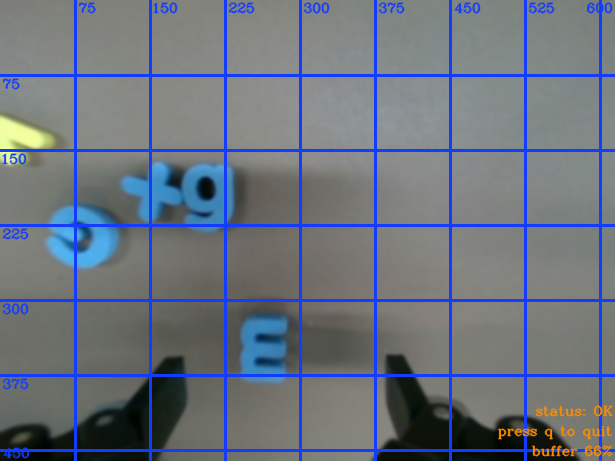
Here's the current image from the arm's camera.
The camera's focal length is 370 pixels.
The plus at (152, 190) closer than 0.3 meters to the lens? Yep
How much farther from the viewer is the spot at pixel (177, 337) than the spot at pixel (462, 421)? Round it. About 0.10 meters
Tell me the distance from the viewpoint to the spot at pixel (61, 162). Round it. About 0.18 meters
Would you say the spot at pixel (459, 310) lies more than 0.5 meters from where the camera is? Nope
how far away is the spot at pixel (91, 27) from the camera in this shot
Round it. About 0.17 meters
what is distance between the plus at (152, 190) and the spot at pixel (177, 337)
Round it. About 0.08 meters
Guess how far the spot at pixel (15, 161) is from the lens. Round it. About 0.18 meters
